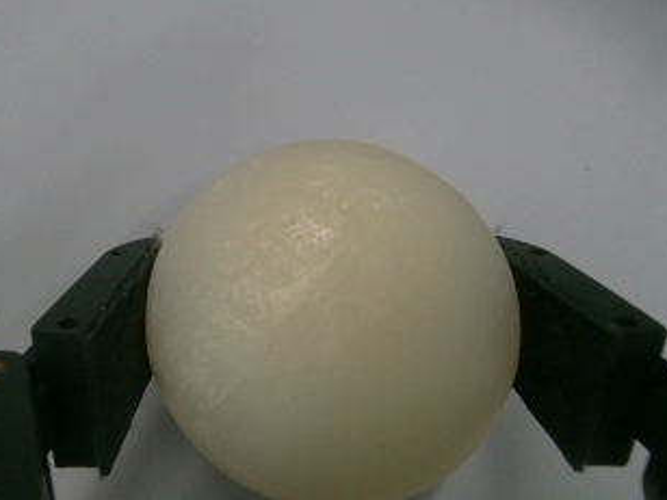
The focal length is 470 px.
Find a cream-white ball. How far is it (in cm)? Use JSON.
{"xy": [334, 301], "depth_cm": 7.0}
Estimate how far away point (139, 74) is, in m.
0.144
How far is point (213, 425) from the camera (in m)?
0.069
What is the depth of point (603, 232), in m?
0.125
